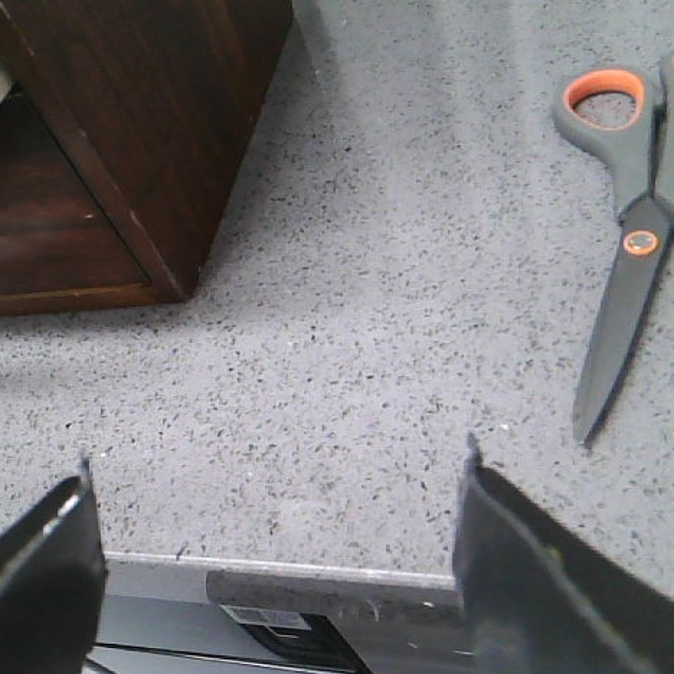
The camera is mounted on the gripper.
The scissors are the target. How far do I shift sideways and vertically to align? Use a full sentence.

For a straight-on approach to the scissors, shift the end effector 0.146 m right and 0.030 m up.

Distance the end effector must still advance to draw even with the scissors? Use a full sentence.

In the gripper's forward direction, the gap from the tips to the scissors measures 0.170 m.

